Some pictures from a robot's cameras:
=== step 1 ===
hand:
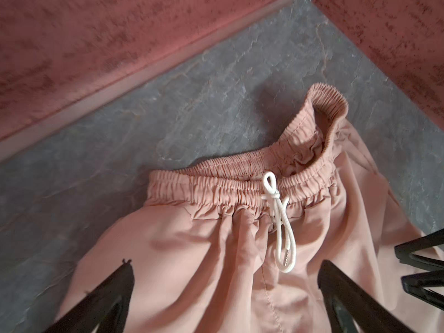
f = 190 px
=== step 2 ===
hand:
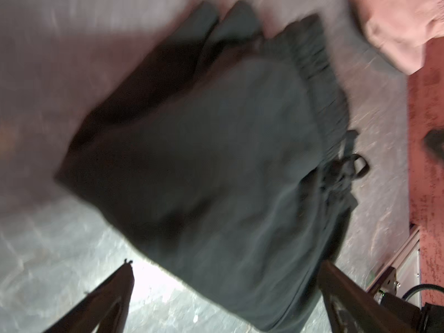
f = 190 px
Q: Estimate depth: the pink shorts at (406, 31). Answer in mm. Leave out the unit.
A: 316
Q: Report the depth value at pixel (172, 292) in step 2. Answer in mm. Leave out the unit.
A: 178
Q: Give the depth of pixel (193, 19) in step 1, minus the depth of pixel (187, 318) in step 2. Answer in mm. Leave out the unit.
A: 89
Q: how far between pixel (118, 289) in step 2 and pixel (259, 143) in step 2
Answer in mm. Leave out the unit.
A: 114
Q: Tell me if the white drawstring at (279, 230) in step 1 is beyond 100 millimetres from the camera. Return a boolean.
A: true
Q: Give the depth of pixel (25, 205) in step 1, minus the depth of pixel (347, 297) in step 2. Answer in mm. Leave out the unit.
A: 112
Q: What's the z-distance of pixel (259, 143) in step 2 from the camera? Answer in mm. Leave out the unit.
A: 140
